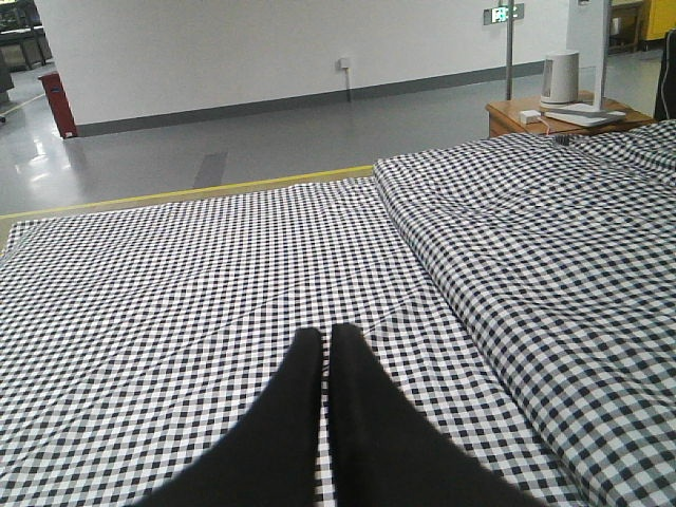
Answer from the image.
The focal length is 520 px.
does the point at (141, 375) sit further than 170 centimeters away from the lens
no
closest to cam between the point at (61, 233) and the point at (587, 205)?
the point at (587, 205)
The point at (188, 476) is it farther from camera than the point at (507, 192)?
no
Depth of the point at (655, 392) from the viewer? Give it in cm.
approximately 56.8 centimeters
